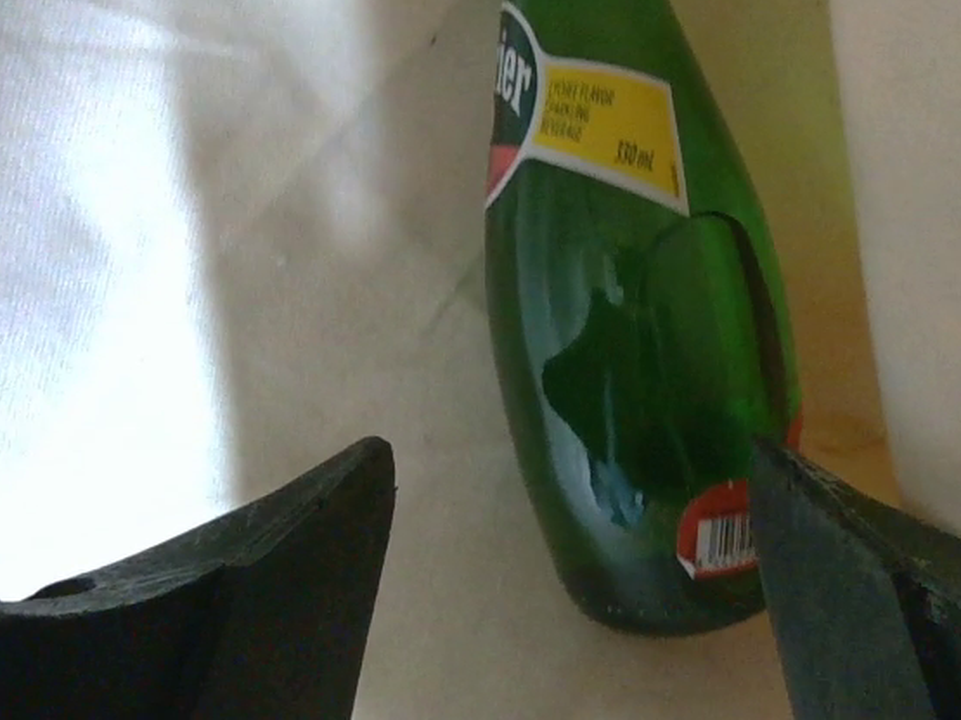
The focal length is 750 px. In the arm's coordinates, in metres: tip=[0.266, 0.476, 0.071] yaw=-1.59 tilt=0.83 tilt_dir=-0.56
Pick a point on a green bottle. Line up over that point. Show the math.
Green bottle: pixel (639, 322)
Going straight down, the gripper lands at: (570, 447)
Offset right in the image ≈ 0.008 m
Offset up in the image ≈ 0.026 m
Image right, in the arm's axes = (cos(yaw), sin(yaw)) = (cos(-1.59), sin(-1.59)) = (-0.019, -1.000)
Image up, in the arm's axes = (-sin(yaw), cos(yaw)) = (1.000, -0.019)
Move = offset right × image right + offset up × image up = 0.008 × (-0.019, -1.000) + 0.026 × (1.000, -0.019) = (0.026, -0.008) m
Target = tip + move = (0.266, 0.476) + (0.026, -0.008) = (0.292, 0.468) m
Distance to move = √(0.026² + (-0.008)²) = 0.027 m
Lined up to begin with (within 0.02 m)? 0.027 ≥ 0.02, so no
